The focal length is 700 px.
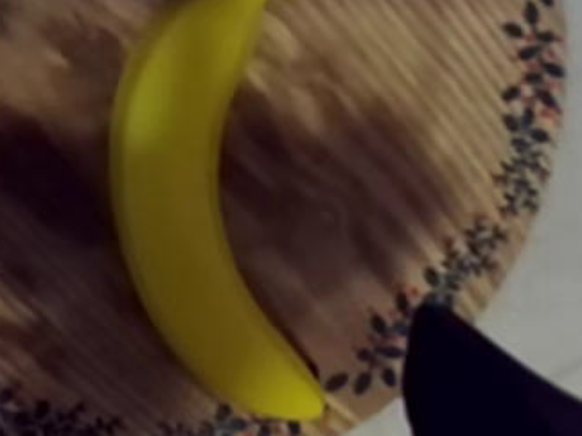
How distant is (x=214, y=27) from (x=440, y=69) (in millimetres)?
82

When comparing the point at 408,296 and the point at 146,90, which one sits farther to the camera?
the point at 408,296

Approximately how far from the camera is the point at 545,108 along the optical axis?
237mm

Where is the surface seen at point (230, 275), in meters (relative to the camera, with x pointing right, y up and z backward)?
(-0.017, -0.017, -0.203)

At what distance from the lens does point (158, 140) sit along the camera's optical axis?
0.189 metres

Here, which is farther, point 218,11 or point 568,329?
point 568,329

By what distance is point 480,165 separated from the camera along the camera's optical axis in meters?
0.237

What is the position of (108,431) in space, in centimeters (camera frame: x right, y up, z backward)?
(-6.2, -7.5, -22.9)

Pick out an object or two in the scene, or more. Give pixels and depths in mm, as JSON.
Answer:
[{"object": "round wooden board", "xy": [374, 137], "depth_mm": 233}, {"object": "banana", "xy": [185, 209], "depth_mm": 193}]

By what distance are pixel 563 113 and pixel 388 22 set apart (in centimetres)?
7.3

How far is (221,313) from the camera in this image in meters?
0.201

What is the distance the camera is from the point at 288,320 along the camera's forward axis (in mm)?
238

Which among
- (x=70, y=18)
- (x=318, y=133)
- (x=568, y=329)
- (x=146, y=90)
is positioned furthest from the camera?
(x=568, y=329)

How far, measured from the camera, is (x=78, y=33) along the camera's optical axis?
0.211 metres

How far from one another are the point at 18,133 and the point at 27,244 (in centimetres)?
3.7

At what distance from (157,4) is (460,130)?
0.110 m

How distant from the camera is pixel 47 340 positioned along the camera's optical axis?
224mm

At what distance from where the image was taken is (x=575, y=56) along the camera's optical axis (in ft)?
0.803
